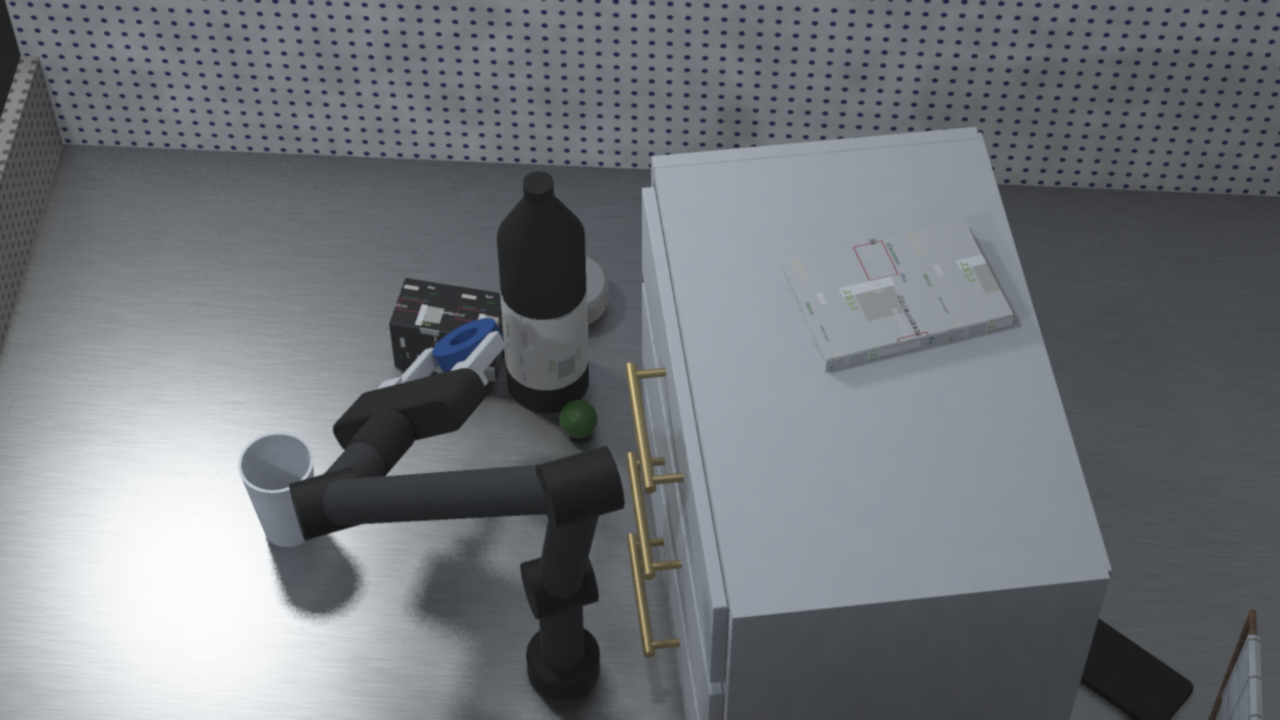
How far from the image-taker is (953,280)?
2022mm

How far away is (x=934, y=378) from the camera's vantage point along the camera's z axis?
6.478ft

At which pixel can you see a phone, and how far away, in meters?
(1133, 677), 2.264 meters

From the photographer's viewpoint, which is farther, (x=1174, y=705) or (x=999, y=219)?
(x=1174, y=705)

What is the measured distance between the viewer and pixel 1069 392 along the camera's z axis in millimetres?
2491

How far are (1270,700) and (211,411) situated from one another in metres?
1.119

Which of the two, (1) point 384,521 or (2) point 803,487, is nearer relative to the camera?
(2) point 803,487

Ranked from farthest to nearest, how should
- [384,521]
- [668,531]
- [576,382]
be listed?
[576,382] → [668,531] → [384,521]

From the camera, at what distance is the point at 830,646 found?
1.878 meters

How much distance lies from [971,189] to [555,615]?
54.5 cm

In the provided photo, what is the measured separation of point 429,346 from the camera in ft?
8.109

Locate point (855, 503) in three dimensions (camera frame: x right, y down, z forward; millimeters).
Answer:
(175, 116, 1894)

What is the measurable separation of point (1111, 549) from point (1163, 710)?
19.3cm

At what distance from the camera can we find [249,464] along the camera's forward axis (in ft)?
7.614

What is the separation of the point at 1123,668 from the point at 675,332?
1.958 ft

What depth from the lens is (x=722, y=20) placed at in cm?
250.6

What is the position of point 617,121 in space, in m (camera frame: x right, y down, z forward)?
(-0.025, -0.269, 2.636)

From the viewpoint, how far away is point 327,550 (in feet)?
7.763
